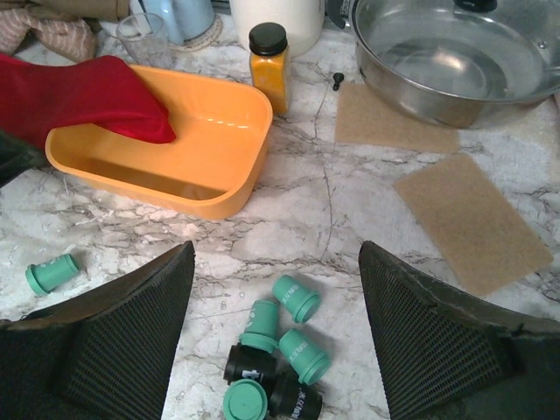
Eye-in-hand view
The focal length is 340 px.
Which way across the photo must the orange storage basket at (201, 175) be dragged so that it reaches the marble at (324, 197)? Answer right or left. Right.
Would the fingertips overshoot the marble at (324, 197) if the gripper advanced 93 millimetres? No.
